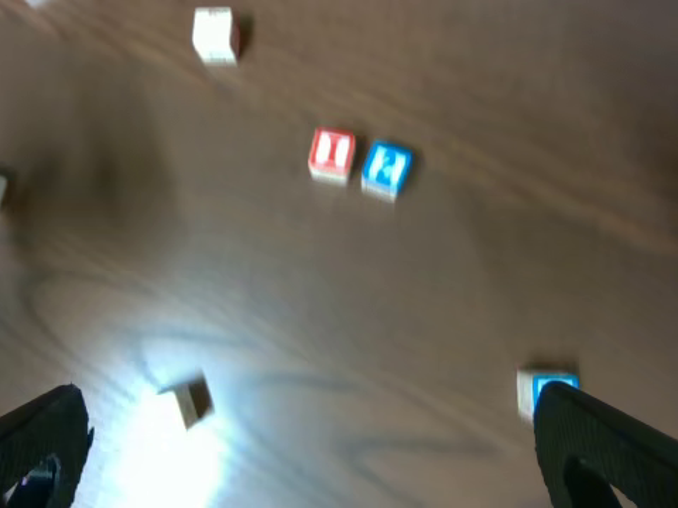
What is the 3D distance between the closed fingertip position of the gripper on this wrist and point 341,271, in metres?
0.270

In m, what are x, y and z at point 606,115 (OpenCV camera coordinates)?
(0.209, -0.109, 0.373)

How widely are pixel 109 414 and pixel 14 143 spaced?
253 millimetres

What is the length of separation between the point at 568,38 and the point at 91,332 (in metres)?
0.458

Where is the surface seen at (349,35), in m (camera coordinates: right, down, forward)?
(0.008, -0.185, 0.388)

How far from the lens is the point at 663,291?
0.355 meters

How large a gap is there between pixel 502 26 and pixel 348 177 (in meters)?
0.180

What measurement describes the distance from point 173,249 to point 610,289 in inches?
13.43

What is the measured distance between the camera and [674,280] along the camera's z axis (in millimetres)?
356

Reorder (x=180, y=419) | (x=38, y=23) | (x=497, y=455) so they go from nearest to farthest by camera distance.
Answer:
(x=180, y=419) < (x=497, y=455) < (x=38, y=23)

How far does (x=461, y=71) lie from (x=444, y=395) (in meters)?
0.259

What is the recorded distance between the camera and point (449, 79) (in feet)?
1.249

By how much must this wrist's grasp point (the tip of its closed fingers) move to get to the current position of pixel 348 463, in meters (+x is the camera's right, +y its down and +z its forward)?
(0.014, 0.123, 0.251)

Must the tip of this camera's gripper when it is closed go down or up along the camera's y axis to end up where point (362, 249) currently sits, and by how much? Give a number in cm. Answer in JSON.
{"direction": "up", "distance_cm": 3.8}

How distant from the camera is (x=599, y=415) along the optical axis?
8.0 cm

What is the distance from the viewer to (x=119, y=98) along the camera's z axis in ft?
1.270

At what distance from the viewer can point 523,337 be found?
13.92 inches

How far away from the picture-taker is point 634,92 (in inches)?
14.76

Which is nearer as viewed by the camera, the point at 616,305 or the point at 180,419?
the point at 180,419

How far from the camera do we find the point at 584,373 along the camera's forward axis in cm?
34.9

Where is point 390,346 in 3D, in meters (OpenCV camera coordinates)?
(0.039, 0.071, 0.355)

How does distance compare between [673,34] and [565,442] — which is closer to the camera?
[565,442]

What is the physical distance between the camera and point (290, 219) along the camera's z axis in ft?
1.213

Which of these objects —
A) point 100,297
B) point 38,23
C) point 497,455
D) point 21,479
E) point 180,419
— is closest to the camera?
point 21,479

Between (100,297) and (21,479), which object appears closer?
(21,479)

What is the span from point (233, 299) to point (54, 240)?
16.7cm

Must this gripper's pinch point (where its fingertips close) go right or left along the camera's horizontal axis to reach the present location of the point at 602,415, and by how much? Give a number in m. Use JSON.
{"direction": "right", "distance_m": 0.052}
